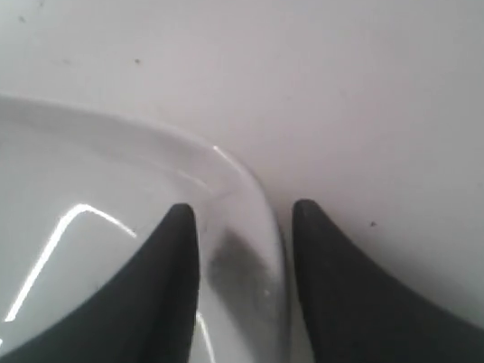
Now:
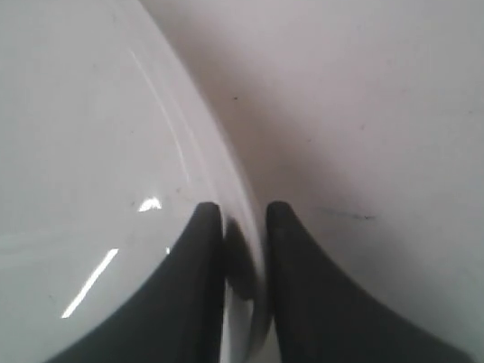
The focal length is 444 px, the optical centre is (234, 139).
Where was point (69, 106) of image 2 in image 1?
out of view
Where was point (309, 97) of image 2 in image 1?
[43, 167]
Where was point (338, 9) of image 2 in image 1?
[57, 94]
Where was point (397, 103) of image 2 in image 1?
[106, 160]
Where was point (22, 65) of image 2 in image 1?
out of view
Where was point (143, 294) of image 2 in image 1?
on the gripper
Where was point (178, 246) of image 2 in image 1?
on the gripper
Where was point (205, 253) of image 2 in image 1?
on the gripper
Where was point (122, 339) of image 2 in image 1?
on the gripper
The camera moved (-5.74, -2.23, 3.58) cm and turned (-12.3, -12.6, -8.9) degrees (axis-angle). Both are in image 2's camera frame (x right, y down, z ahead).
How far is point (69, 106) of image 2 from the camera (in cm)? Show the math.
In image 1: out of view, so can't triangulate
Estimated depth ≈ 16.6 cm
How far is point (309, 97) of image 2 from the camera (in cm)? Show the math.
In image 1: (43, 167)
Lens distortion: small
Corrected for the turn = (43, 167) rotated by (12.3, 12.6, 8.9) degrees = (154, 51)
Disparity in x = 154 - 309 = -155 px
Pixels from centre = 154 - 234 = -80 px
Depth = (focal length * move right - pixels from centre * move ahead) / disparity = (444 * (-5.74) - (-80) * 3.58) / (-155) = (-2548.56 - (-286.4)) / (-155) = -2262.16 / (-155) = 14.6 cm
